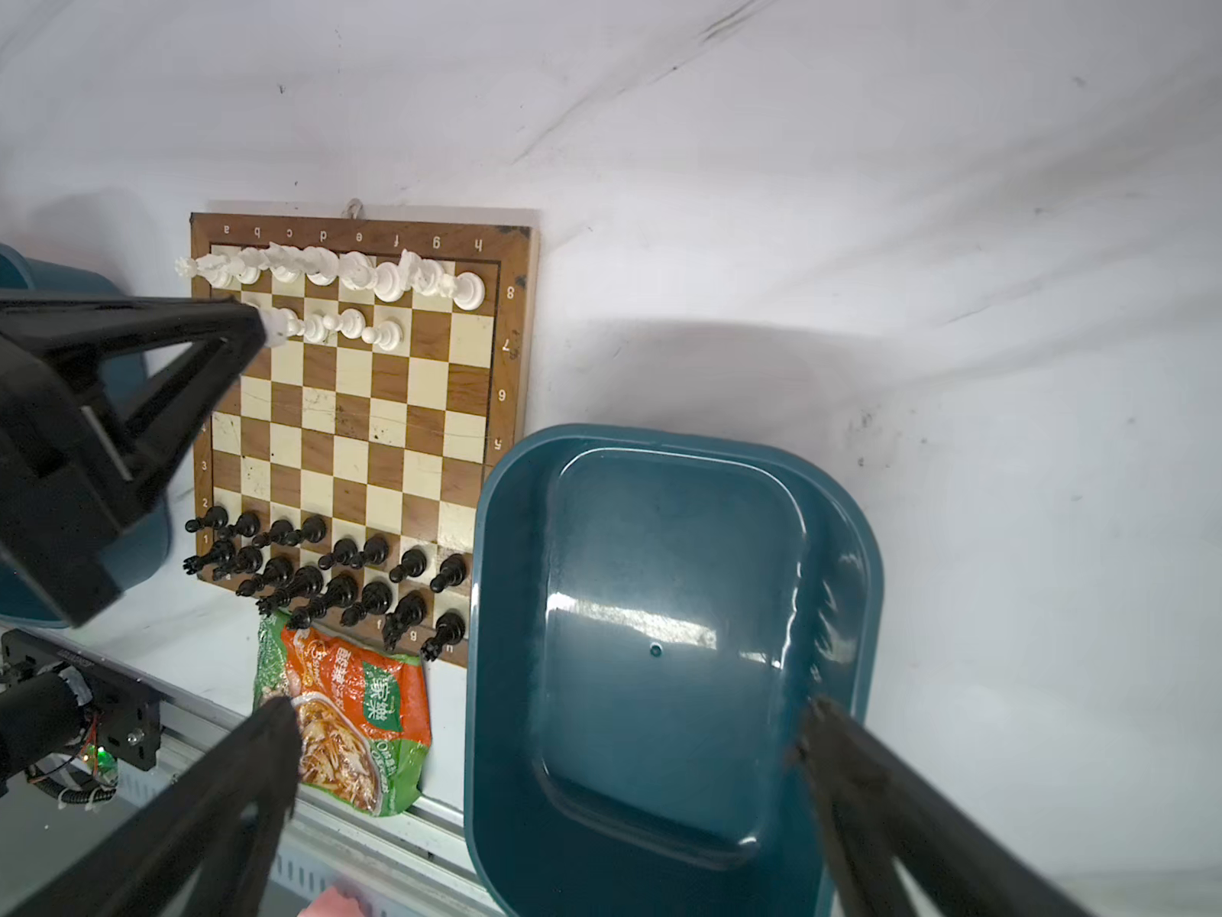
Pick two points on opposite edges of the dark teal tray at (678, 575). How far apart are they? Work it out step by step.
Real span ~ 16.7 cm
Edge pixels: (470, 665), (867, 691)
Apparent span = sqrt((867 - 470)**2 + (691 - 665)**2) = 398 px
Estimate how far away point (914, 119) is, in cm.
21.7
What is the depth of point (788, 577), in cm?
25.4
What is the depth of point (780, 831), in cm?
26.3
